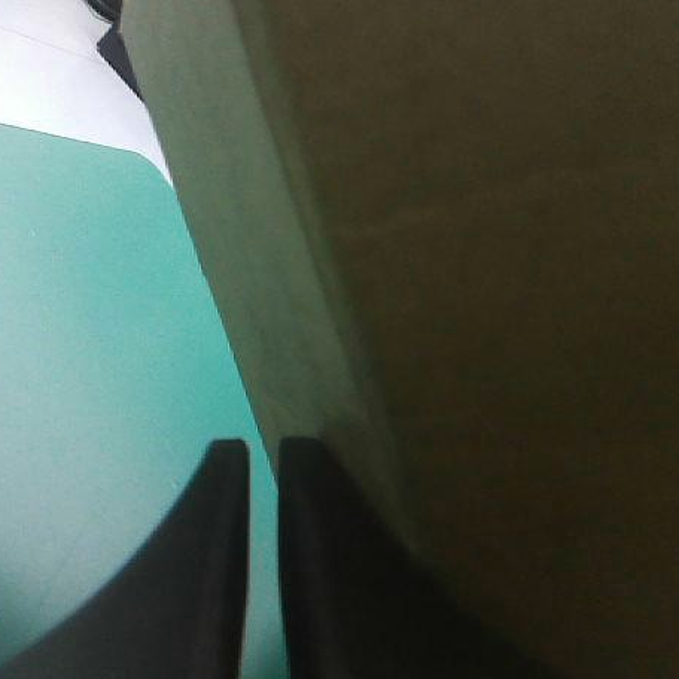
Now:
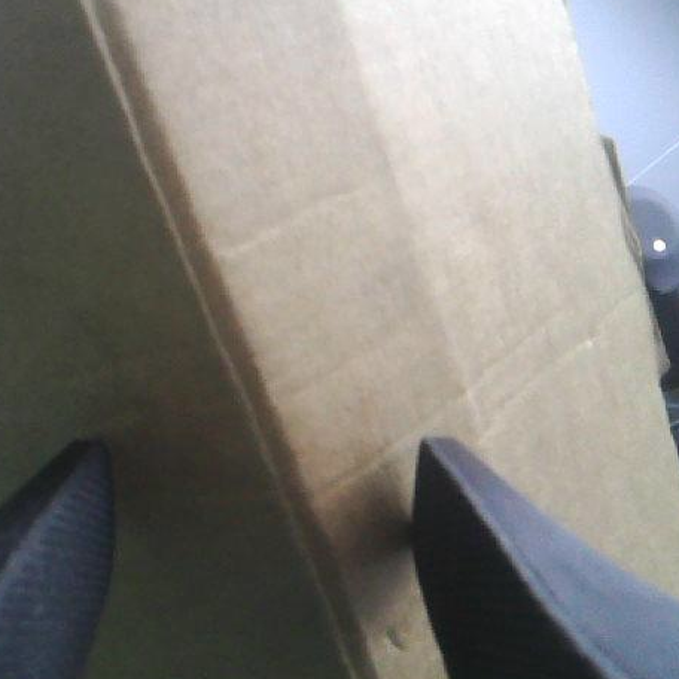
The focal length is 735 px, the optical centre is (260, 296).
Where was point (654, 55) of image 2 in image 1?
out of view
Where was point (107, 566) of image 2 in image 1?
on the gripper
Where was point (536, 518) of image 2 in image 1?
on the gripper
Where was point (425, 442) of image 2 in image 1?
on the gripper
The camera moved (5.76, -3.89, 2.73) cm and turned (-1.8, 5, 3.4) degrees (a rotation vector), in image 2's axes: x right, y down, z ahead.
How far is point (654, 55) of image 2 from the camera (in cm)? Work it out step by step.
Same point in image 1: out of view, so can't triangulate
Depth by eye ≈ 137.2 cm
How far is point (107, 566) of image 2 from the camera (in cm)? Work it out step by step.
Same point in image 1: it moves with the camera, so can't triangulate
Depth by eye ≈ 11.4 cm
